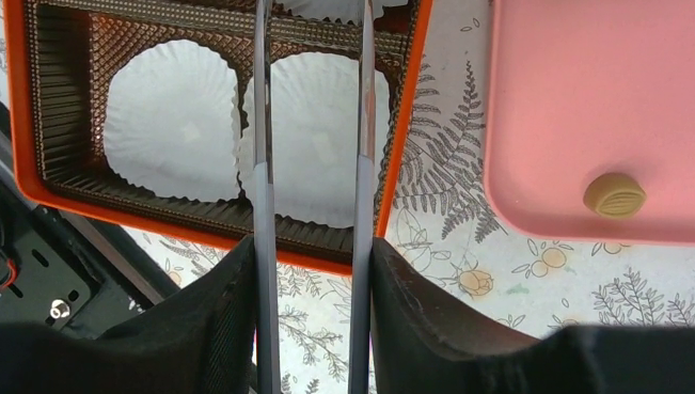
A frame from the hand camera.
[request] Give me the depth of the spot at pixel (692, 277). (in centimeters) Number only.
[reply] 25.2
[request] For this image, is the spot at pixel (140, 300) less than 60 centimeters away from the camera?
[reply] yep
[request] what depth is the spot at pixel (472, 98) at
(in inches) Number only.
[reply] 9.6
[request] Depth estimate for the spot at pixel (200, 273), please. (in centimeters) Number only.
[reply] 30.3
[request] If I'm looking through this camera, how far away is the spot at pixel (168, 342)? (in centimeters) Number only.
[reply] 6.3
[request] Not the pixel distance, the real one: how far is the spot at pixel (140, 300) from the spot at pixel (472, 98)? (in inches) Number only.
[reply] 10.2
